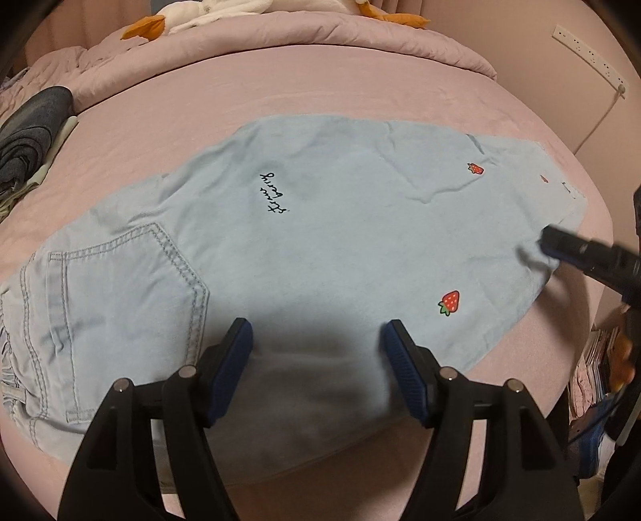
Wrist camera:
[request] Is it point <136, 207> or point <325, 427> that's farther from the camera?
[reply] Point <136, 207>
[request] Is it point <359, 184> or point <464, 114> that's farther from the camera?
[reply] Point <464, 114>
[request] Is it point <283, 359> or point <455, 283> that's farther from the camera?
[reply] Point <455, 283>
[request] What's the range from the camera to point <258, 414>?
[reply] Approximately 8.6 centimetres
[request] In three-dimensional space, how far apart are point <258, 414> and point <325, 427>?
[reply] Approximately 2.9 centimetres
